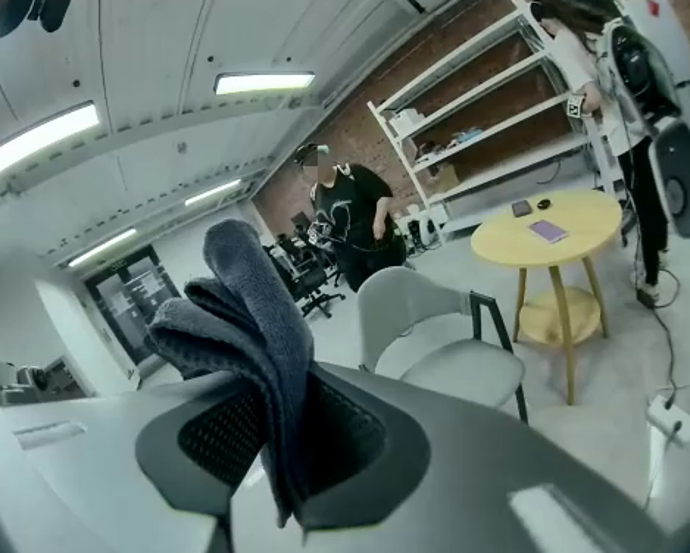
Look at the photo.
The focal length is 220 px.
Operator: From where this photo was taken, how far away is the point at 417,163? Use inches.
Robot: 100.8 in
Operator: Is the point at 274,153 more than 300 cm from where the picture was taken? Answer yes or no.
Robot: yes
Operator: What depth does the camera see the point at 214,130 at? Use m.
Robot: 2.208 m
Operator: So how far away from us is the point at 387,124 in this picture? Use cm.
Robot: 256.1 cm
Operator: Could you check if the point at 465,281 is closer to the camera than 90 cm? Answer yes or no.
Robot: no
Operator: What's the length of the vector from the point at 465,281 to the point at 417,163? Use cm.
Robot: 155.3 cm
